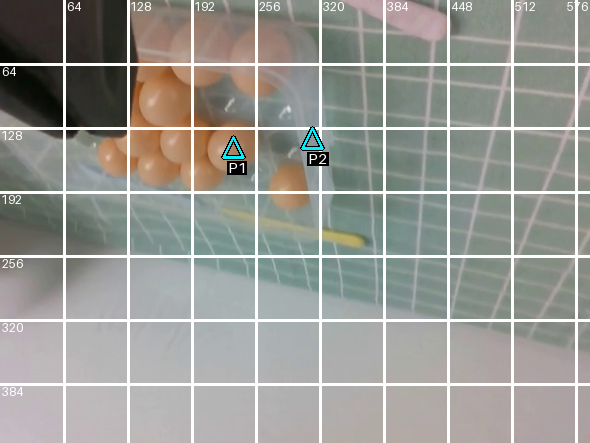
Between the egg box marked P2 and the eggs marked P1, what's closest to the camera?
The egg box.
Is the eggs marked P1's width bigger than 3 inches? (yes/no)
No.
